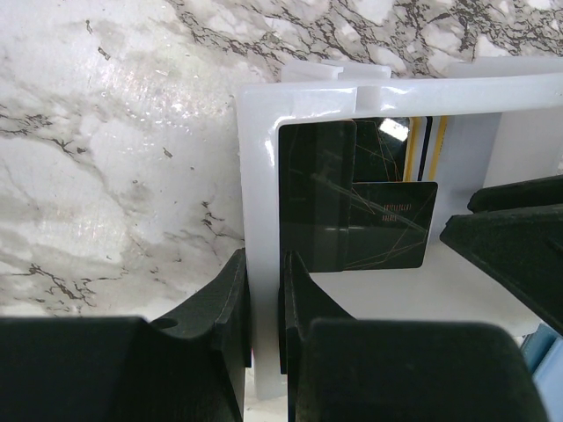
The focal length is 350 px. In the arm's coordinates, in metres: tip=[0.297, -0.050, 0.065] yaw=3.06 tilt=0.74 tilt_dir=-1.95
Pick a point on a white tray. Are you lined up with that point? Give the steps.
White tray: pixel (255, 158)
Going straight down, the gripper lands at: (249, 232)
Error right in the image ≈ -0.014 m
Error up in the image ≈ 0.043 m
Image right, in the arm's axes = (cos(yaw), sin(yaw)) = (cos(3.06), sin(3.06)) = (-0.997, 0.082)
Image up, in the arm's axes = (-sin(yaw), cos(yaw)) = (-0.082, -0.997)
Move = error right × image right + error up × image up = -0.014 × (-0.997, 0.082) + 0.043 × (-0.082, -0.997) = (0.010, -0.044) m
Goal = tip + move = (0.297, -0.050) + (0.010, -0.044) = (0.307, -0.094) m
Distance to move = √(0.010² + (-0.044)²) = 0.045 m
Lined up (within 0.02 m)? 0.045 ≥ 0.02, so no
